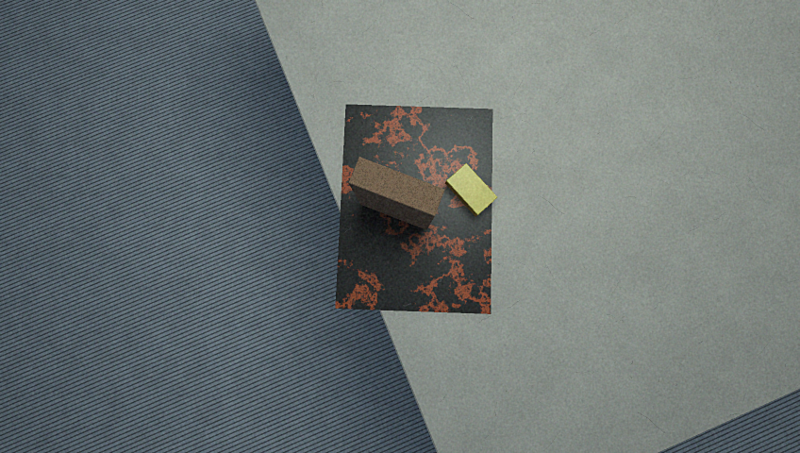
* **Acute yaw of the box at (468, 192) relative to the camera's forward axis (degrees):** 41°
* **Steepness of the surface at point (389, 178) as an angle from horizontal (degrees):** 0°
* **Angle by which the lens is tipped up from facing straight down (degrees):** 7°
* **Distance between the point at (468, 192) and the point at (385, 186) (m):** 0.165 meters
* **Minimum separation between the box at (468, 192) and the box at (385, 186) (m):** 0.036 meters
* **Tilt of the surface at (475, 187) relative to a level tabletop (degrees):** 0°
